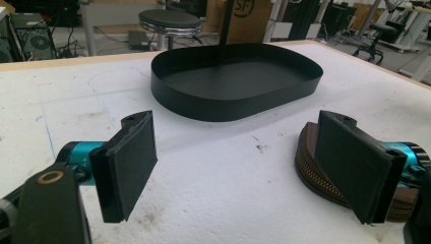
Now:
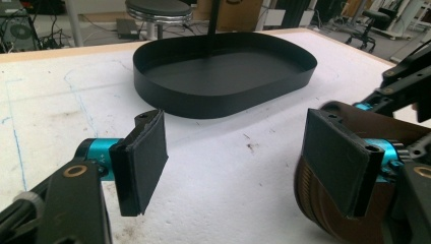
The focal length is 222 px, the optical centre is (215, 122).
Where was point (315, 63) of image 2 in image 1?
[321, 72]
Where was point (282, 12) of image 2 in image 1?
[289, 25]
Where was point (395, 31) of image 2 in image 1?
[404, 43]
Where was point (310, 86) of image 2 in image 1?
[316, 94]
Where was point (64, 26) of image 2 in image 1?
[79, 38]
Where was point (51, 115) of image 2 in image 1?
[77, 115]
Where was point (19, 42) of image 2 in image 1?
[38, 52]
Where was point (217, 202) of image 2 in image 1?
[228, 196]
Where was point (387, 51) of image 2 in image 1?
[396, 63]
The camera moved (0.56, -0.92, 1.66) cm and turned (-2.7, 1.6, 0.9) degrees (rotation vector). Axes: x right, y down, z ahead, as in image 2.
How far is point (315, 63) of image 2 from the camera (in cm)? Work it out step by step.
Match in image 1: (321, 72)
Lens distortion: small
Corrected for the turn = (321, 72) rotated by (2.7, -1.6, -0.9) degrees = (314, 60)
Disparity in y = 60 - 63 = -3 px, too small to triangulate
Depth ≈ 35.3 cm
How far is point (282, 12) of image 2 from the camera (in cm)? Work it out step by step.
Match in image 1: (289, 25)
Lens distortion: small
Corrected for the turn = (289, 25) rotated by (2.7, -1.6, -0.9) degrees = (282, 12)
Disparity in x = 282 - 282 = 0 px, too small to triangulate
Depth ≈ 195.7 cm
